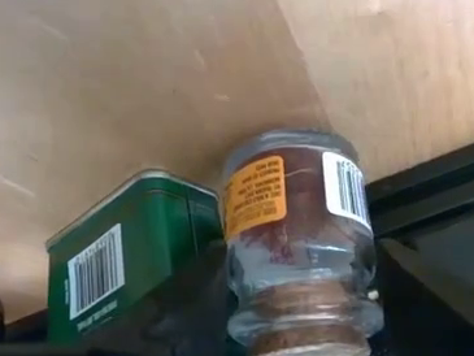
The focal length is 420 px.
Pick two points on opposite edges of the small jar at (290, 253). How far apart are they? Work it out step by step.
Real size ≈ 3.4 cm
Endpoints: (229, 256), (373, 249)
Size in pixels = √((373 − 229)² + (256 − 249)²) = 144 px
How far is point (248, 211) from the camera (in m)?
0.099
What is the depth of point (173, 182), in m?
0.123
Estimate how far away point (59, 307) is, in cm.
12.4
